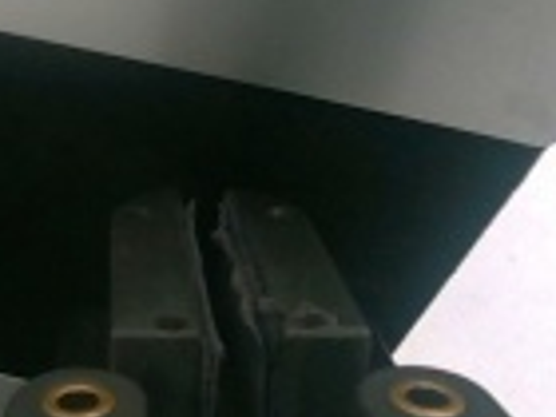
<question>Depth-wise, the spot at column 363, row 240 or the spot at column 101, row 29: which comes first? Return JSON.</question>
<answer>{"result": "spot at column 101, row 29"}</answer>
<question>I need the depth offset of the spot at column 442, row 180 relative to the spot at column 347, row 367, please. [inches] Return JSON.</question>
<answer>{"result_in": 0.9}</answer>
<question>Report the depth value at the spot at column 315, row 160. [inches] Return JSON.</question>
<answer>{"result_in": 3.9}</answer>
